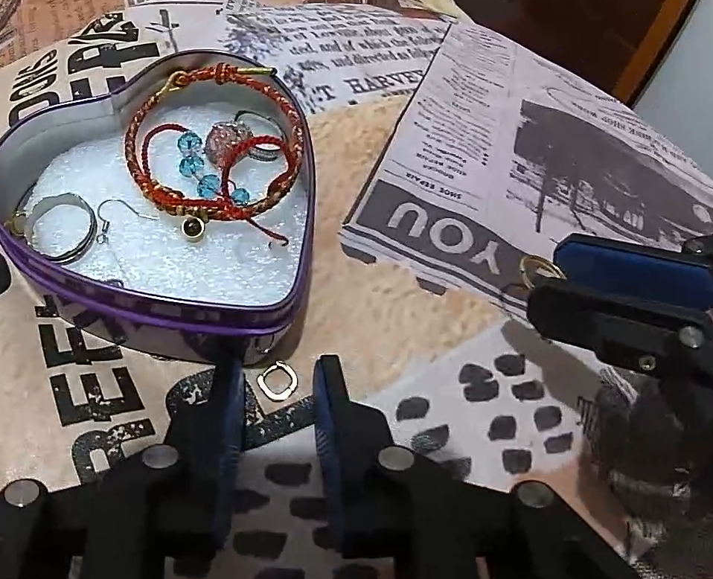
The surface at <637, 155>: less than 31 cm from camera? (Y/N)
Y
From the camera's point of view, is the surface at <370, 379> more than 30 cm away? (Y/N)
N
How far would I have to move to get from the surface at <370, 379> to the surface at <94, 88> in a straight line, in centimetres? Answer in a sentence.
My estimate is 14.9 cm.
